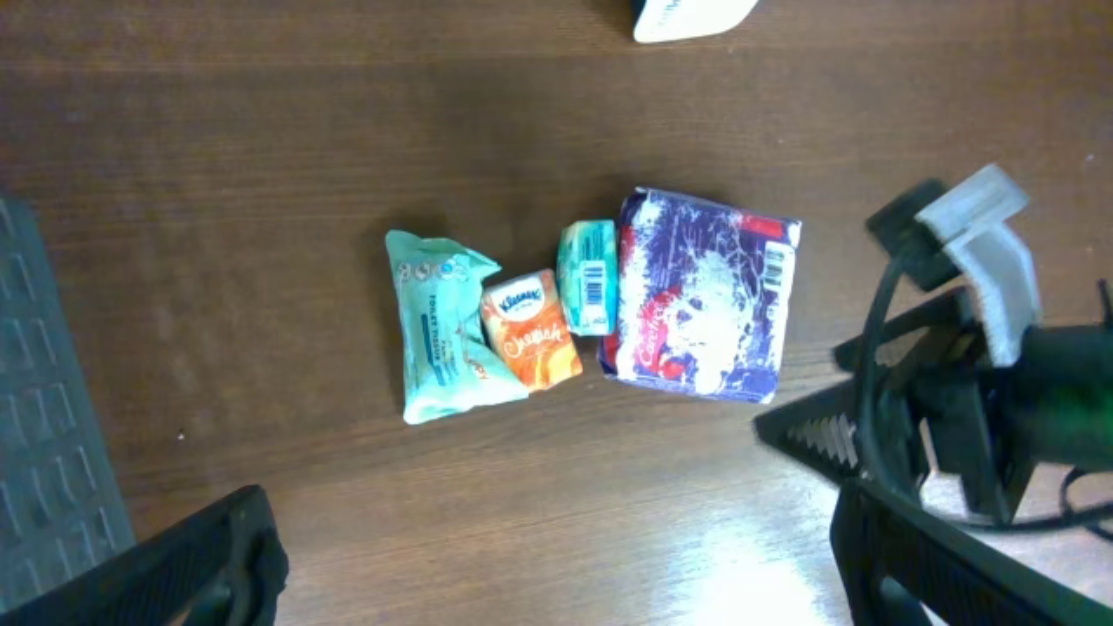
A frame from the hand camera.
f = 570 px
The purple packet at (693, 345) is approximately 11.8 cm in width.
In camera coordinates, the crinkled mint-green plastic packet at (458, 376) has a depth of 35.5 cm.
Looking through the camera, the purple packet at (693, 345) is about 36.9 cm away.
